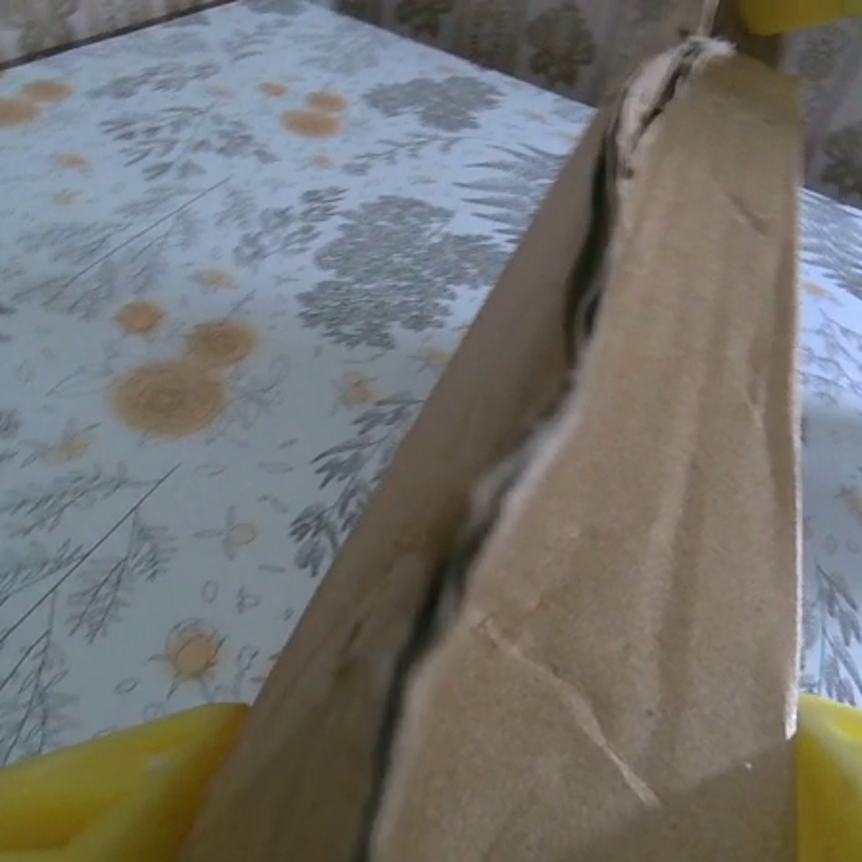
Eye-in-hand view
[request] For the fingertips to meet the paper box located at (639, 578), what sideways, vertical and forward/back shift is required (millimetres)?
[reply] right by 17 / up by 18 / forward by 8
